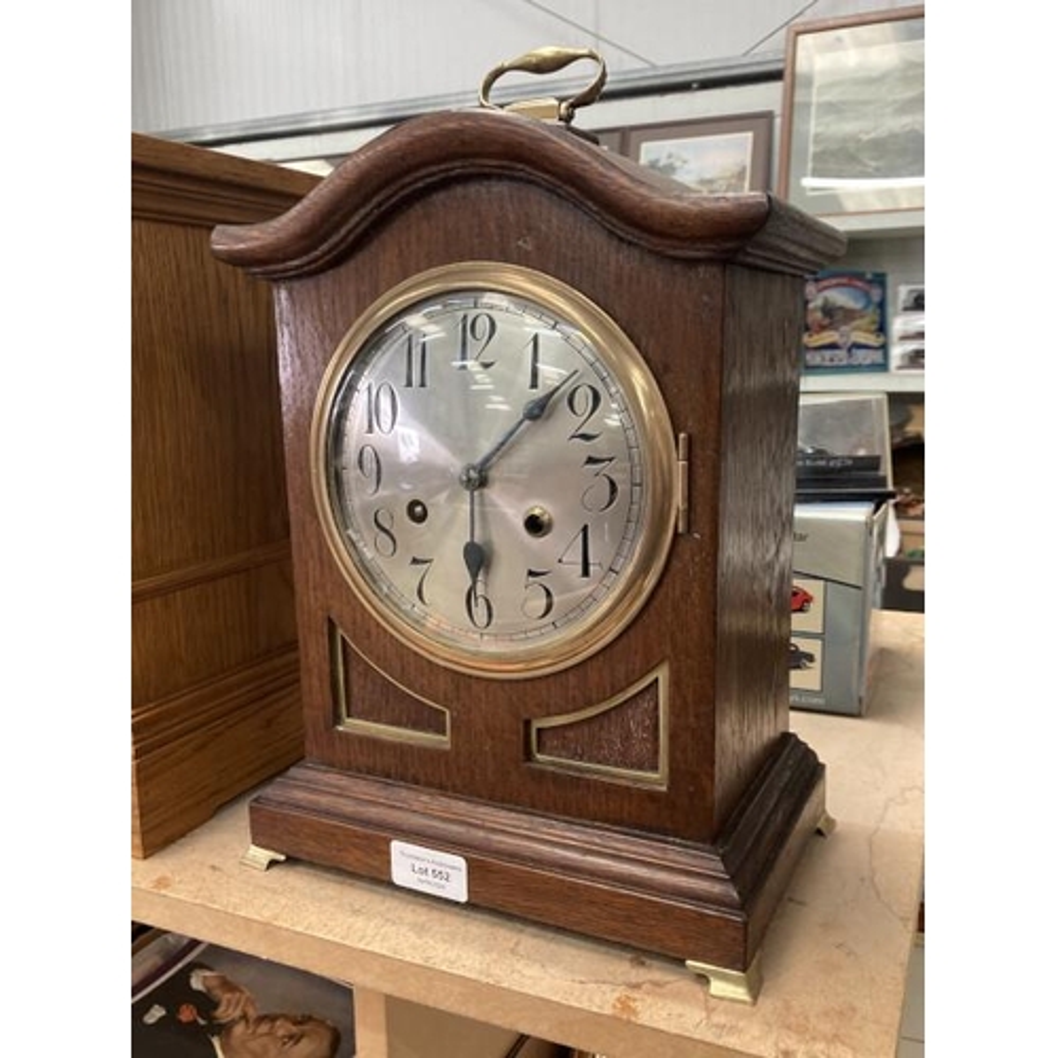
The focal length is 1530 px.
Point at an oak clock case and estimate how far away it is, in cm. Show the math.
Location: (544, 534)
Edge pixels: (487, 108), (608, 940)
Size in pixels = sqrt((608 - 487)^2 + (940 - 108)^2) = 841 px
Physical size: about 37.1 cm
Distance from the camera = focal length * physical size / size in pixels = 1530 * 37.1 / 841 = 67.5 cm
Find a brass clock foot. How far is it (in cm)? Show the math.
Location: (728, 980)
Edge pixels: (688, 968), (758, 989)
Size in pixels = sqrt((758 - 688)^2 + (989 - 968)^2) = 73 px
Physical size: about 3.1 cm
Distance from the camera = focal length * physical size / size in pixels = 1530 * 3.1 / 73 = 65.0 cm
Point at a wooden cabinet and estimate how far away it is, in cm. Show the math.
Location: (202, 498)
Edge pixels: (202, 149), (202, 822)
Size in pixels = 822 - 149 = 673 px
Physical size: about 34.6 cm
Distance from the camera = focal length * physical size / size in pixels = 1530 * 34.6 / 673 = 78.7 cm
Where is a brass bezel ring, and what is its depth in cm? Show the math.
Location: (640, 413)
Edge pixels: (466, 265), (568, 663)
Size in pixels = sqrt((568 - 466)^2 + (663 - 265)^2) = 411 px
Physical size: about 17.6 cm
Distance from the camera = focal length * physical size / size in pixels = 1530 * 17.6 / 411 = 65.5 cm
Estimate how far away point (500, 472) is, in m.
0.68
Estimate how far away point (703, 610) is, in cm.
65.2
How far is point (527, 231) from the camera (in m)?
0.65
